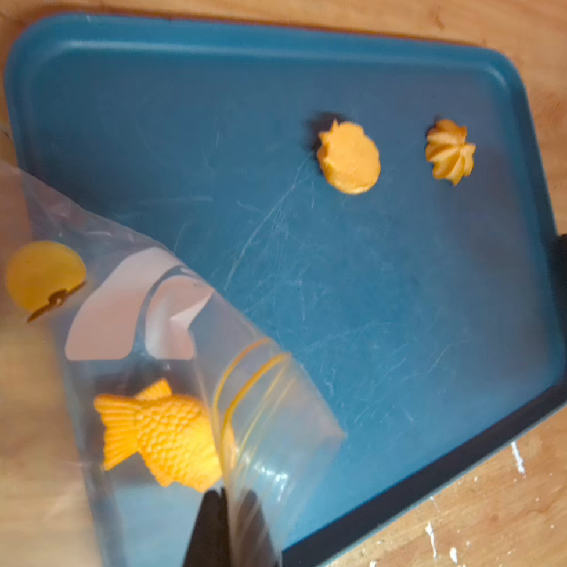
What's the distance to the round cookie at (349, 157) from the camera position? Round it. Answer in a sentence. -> The range from the camera to the round cookie at (349, 157) is 23 cm.
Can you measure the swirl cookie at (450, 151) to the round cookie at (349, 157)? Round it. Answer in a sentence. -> The round cookie at (349, 157) lies at a distance from the swirl cookie at (450, 151) of about 10 cm.
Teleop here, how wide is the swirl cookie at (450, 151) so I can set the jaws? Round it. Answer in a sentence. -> The width across the swirl cookie at (450, 151) works out to 3 cm.
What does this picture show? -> A blue tray on a wooden surface holds small orange-yellow pieces, including a fish-shaped one, with a clear plastic bag partly covering the left side.
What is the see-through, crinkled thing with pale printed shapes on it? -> A clear plastic bag
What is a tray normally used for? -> Holding or carrying items
